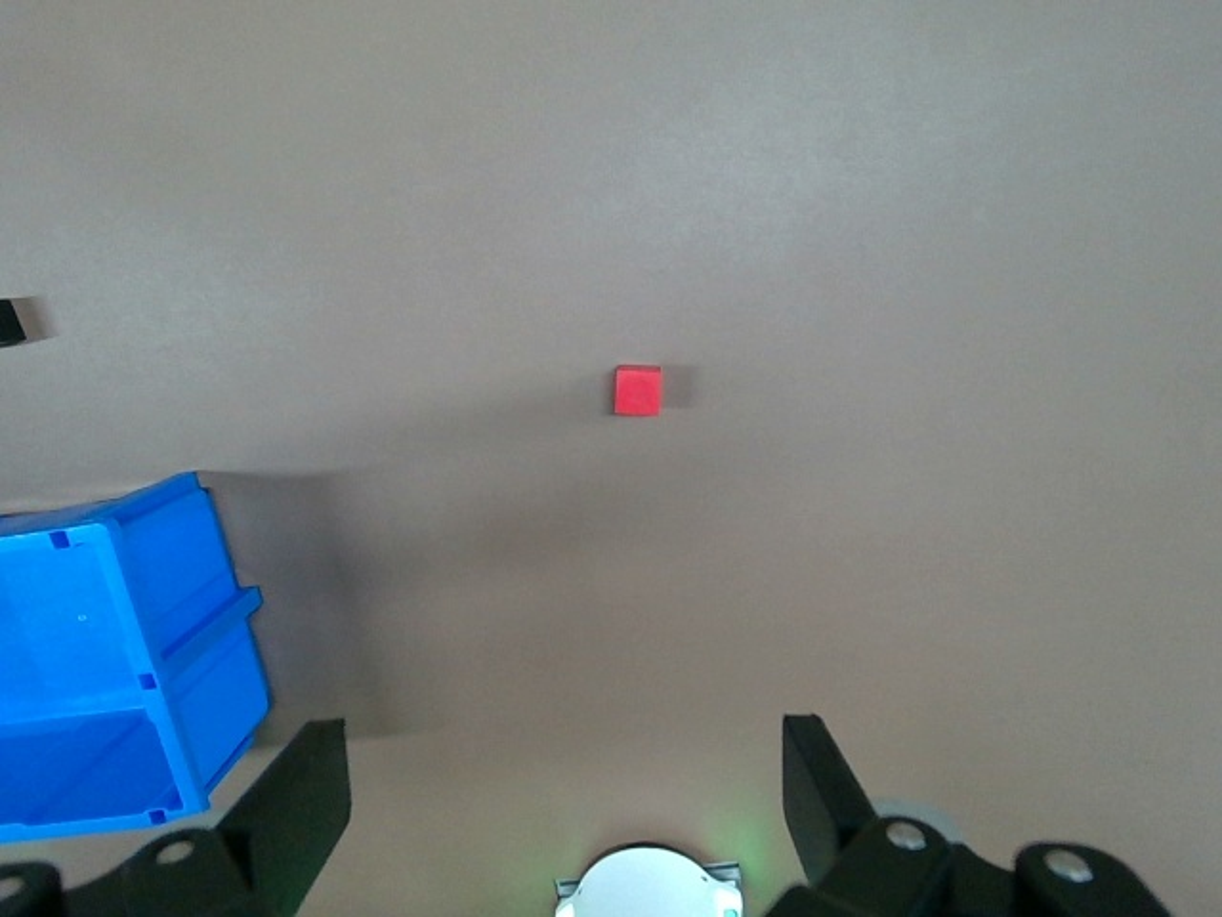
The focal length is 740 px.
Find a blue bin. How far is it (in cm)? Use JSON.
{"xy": [149, 707], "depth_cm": 54.0}
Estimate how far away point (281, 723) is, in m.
0.715
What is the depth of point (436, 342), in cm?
61.5
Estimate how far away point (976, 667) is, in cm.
66.4
